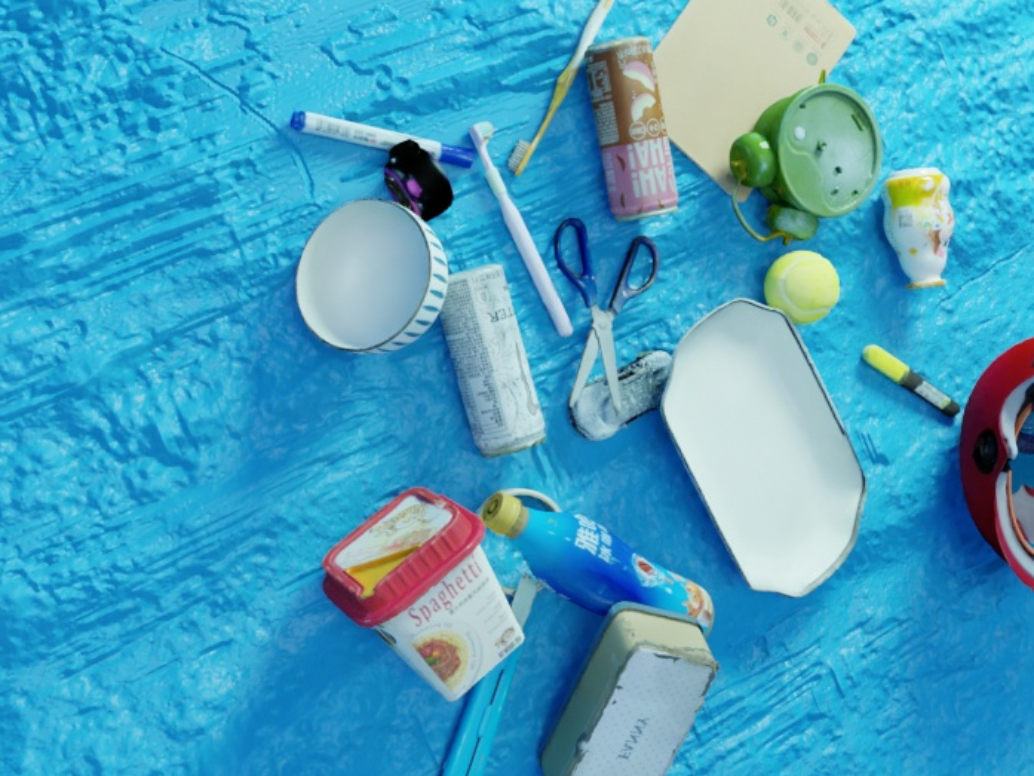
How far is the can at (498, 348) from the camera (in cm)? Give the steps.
Edge pixels: (462, 270), (513, 453)
Real size: about 15.0 cm
Size in the image = sqrt((513 - 462)^2 + (453 - 270)^2) = 190 px
Focal length: about 1360 px
Distance from the camera = focal length * real size / size in the image = 1360 * 15.0 / 190 = 107.4 cm
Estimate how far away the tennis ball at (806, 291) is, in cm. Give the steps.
Edge pixels: (763, 287), (840, 287)
Real size: about 6.8 cm
Size in the image = 840 - 763 = 77 px
Distance from the camera = focal length * real size / size in the image = 1360 * 6.8 / 77 = 120.1 cm
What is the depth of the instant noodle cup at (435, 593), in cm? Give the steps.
Edge pixels: (364, 521), (503, 661)
Real size: about 14.9 cm
Size in the image = sqrt((503 - 364)^2 + (661 - 521)^2) = 197 px
Distance from the camera = focal length * real size / size in the image = 1360 * 14.9 / 197 = 102.9 cm
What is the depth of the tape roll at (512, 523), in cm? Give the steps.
Edge pixels: (512, 488), (512, 596)
Real size: about 8.8 cm
Size in the image = 596 - 488 = 108 px
Distance from the camera = focal length * real size / size in the image = 1360 * 8.8 / 108 = 110.8 cm
